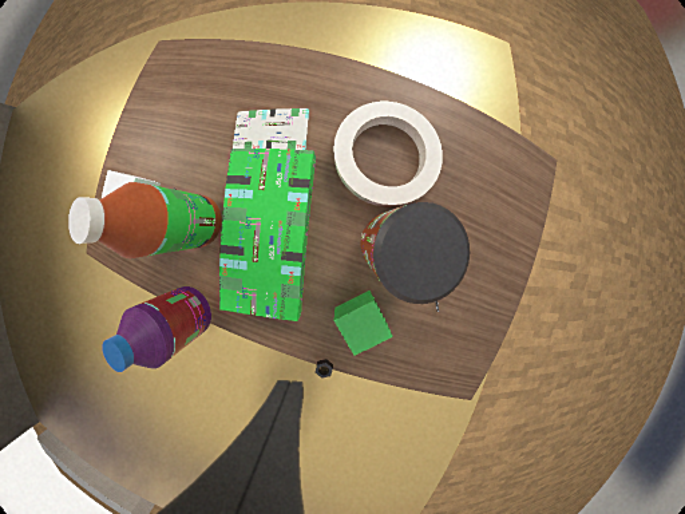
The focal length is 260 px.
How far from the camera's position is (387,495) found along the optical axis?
32.8 centimetres

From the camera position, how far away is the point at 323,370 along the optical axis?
296mm

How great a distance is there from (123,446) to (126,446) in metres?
0.014

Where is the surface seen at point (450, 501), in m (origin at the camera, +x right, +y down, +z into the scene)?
(0.778, 1.764, 1.200)

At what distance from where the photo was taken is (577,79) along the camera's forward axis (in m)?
0.886

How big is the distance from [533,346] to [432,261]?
1.370 metres

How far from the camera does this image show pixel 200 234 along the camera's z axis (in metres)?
0.235

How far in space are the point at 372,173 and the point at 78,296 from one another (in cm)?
51.7

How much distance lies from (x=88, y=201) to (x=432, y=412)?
42.6 cm

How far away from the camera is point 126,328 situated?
0.557 ft

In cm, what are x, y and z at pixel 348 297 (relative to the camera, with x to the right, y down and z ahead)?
(0.7, 4.5, 28.5)

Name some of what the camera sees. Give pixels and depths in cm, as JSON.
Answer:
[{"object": "bottle", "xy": [145, 220], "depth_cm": 15.1}, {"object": "box", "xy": [265, 232], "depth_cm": 25.2}, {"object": "nut", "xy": [324, 364], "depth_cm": 28.4}, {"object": "card", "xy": [272, 129], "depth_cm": 26.4}, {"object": "can", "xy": [416, 252], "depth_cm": 15.7}, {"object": "block", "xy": [361, 323], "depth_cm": 24.4}]

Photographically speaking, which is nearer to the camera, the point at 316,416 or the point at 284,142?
the point at 284,142

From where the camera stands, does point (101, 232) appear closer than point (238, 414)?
Yes

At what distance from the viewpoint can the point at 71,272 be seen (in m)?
0.284

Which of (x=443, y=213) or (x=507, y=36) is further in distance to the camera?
(x=507, y=36)

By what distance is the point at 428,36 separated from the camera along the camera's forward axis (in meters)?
0.249

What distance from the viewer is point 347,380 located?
0.298 m
